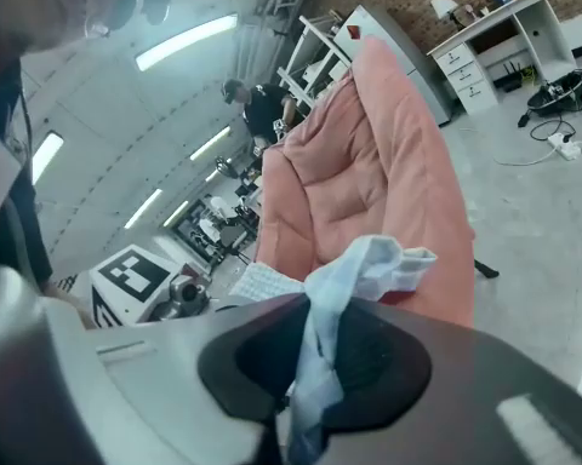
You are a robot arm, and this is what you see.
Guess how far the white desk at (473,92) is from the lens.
I'd say 0.835 m.

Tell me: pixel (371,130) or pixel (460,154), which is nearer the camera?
Pixel (371,130), it seems.

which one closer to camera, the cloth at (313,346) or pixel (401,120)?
The cloth at (313,346) sits closer.

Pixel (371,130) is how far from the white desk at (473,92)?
~1.777 m

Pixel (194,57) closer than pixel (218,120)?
yes

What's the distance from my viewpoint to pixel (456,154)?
Close to 0.952 m.

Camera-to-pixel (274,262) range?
Depth: 0.595 m.

